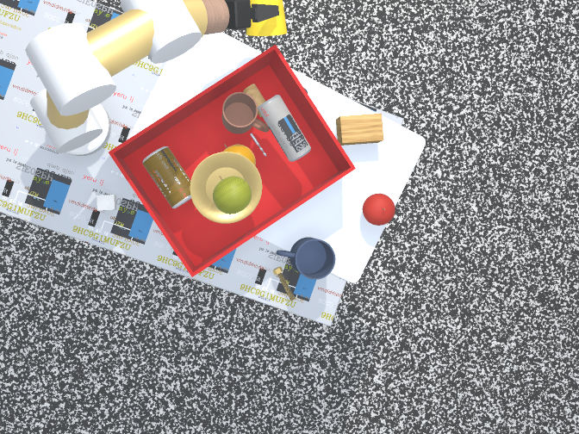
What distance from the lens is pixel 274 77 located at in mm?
1248

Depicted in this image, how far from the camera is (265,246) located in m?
1.25

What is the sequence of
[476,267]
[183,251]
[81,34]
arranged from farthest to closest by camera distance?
[476,267]
[183,251]
[81,34]

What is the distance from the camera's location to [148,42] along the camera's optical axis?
899 millimetres

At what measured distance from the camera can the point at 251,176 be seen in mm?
1160

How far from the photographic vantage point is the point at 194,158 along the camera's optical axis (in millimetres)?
1227

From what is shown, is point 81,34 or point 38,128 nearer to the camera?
point 81,34

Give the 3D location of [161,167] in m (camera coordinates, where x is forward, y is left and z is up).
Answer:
(1.153, 0.267, 0.103)

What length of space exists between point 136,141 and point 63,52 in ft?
1.06

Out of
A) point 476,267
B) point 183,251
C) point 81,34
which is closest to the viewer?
point 81,34

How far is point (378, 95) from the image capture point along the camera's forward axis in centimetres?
196.6

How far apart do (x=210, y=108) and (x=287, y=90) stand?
175mm

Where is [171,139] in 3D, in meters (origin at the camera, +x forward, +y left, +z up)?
(1.220, 0.259, 0.170)

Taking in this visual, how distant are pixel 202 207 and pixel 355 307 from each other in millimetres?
971

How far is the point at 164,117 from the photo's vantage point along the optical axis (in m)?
1.10

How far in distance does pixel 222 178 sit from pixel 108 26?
0.39 m

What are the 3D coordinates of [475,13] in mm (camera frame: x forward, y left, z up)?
(2008, -651, 717)

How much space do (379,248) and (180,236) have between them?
3.058 feet

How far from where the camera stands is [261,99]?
3.992ft

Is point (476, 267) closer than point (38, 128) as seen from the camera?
No

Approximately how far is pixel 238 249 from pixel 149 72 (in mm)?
437

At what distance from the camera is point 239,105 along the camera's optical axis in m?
1.24
